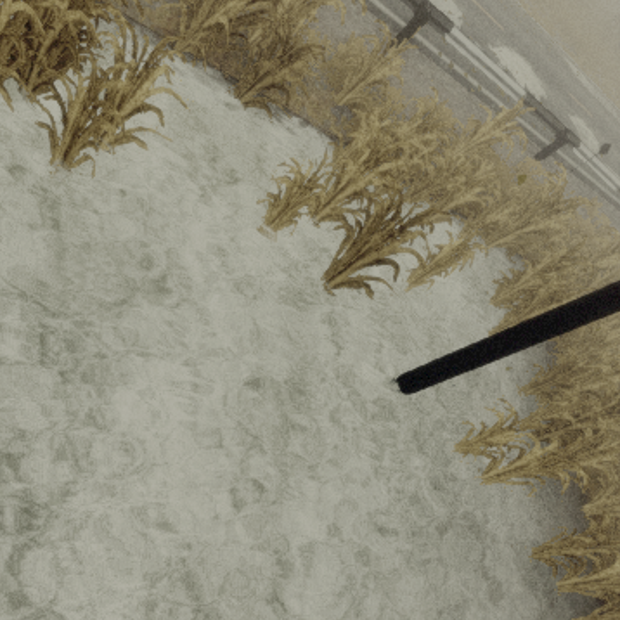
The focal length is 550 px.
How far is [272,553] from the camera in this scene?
197 inches

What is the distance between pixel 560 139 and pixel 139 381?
11938 millimetres

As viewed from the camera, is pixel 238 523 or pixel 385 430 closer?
pixel 238 523

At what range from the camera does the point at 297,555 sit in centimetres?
513

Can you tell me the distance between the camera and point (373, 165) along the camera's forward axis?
6663 millimetres

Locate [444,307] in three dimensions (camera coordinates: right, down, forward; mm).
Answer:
(2131, -9, 8604)

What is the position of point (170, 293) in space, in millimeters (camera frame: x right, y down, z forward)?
(-1381, -135, 5749)

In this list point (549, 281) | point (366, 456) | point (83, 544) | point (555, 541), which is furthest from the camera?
point (549, 281)

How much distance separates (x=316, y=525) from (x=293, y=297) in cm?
268

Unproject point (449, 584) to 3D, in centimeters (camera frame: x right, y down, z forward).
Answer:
(161, 318, 603)

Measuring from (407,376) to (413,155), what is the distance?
334 cm

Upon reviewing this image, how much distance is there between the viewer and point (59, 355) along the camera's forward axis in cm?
480

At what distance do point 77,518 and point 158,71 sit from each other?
381cm

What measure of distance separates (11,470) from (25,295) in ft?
4.88

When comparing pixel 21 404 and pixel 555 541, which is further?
pixel 555 541

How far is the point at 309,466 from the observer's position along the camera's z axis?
5703 millimetres

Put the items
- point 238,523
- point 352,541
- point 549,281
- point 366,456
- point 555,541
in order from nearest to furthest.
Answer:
point 238,523 → point 352,541 → point 366,456 → point 555,541 → point 549,281

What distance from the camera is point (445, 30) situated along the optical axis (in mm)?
10807

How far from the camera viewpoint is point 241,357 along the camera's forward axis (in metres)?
5.88

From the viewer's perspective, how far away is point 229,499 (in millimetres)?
5021

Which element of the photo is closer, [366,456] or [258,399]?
[258,399]

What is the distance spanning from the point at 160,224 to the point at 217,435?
92.3 inches

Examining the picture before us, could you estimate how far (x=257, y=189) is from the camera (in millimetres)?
7281
